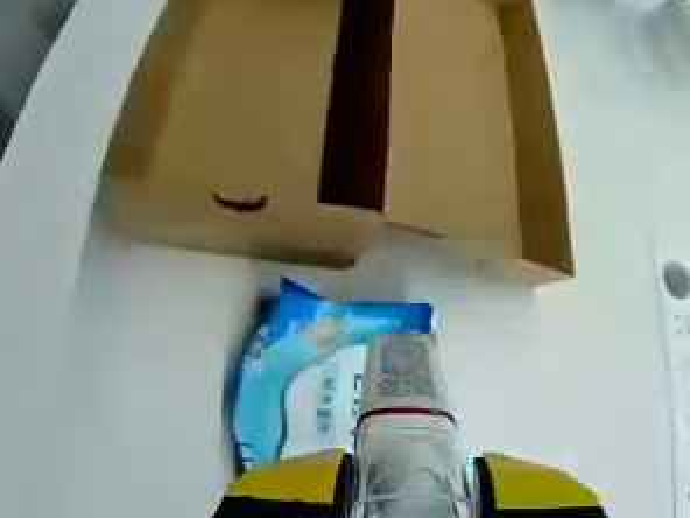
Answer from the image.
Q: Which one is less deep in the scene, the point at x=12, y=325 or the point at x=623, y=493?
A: the point at x=12, y=325
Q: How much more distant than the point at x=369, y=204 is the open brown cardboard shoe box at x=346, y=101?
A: approximately 0.094 m
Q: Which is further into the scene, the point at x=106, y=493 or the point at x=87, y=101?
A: the point at x=87, y=101
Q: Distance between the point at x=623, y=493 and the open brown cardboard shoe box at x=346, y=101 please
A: approximately 0.392 m
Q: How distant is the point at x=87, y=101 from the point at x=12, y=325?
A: approximately 0.177 m
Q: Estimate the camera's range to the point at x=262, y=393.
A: approximately 0.275 m
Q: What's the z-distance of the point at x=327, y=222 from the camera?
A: approximately 0.260 m
